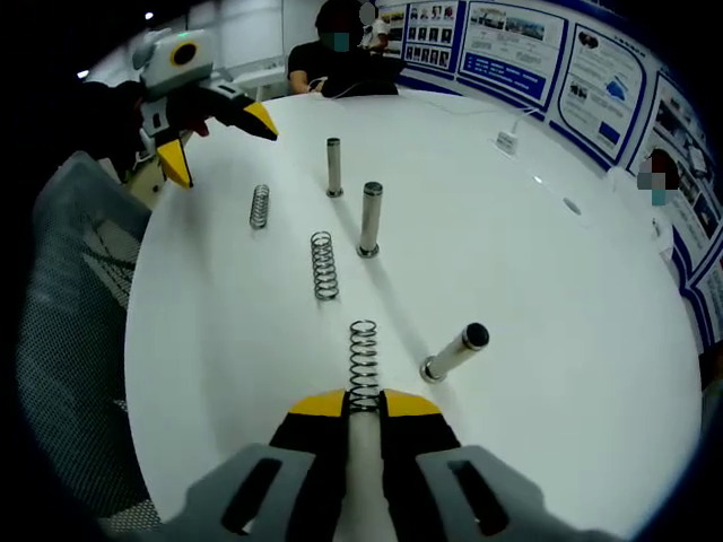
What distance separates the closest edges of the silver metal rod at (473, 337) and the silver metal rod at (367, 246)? 3.2 inches.
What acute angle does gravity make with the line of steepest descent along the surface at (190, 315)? 90°.
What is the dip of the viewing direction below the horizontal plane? 53°.
